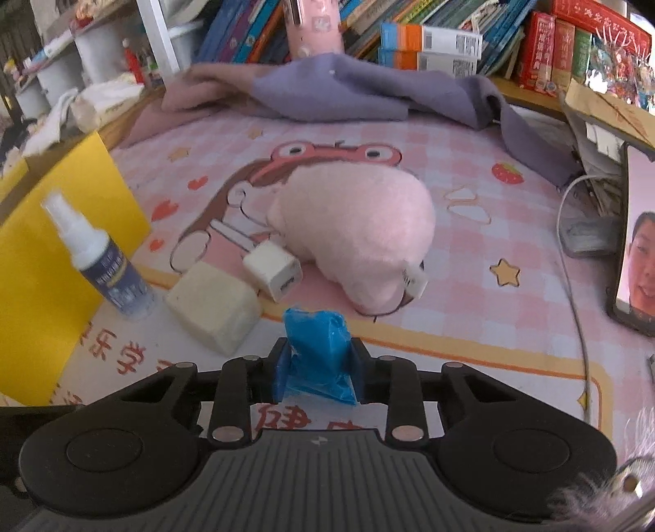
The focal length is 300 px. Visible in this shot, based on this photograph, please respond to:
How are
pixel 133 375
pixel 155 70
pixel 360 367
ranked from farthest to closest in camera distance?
1. pixel 155 70
2. pixel 133 375
3. pixel 360 367

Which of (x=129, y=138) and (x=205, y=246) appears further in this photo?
(x=129, y=138)

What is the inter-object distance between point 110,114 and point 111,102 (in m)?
0.072

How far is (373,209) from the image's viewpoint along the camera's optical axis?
15.1 cm

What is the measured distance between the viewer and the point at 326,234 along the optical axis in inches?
6.49

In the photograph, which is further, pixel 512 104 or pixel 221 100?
pixel 221 100

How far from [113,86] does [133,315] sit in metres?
0.449

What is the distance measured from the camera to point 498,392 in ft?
0.219

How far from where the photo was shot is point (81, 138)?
0.187 m

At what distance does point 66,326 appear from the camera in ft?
0.610

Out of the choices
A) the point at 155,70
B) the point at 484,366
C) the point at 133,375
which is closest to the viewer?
the point at 484,366

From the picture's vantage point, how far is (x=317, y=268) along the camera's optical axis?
21.5 cm

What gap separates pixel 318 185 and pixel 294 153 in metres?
0.166

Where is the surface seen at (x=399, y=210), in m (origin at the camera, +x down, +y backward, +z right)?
(-0.032, -0.150, 0.042)

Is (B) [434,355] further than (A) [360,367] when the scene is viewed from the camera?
Yes

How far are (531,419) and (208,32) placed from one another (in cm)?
69.7

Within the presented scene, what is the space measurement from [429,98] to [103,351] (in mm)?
428

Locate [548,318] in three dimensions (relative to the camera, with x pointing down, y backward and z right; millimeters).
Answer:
(32, -166, 160)

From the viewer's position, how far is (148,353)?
0.616 feet

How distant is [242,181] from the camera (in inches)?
11.69

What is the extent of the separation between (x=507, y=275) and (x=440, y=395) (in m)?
0.151

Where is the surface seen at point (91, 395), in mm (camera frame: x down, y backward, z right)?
(93, -169, -171)

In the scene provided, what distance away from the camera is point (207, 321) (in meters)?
0.169
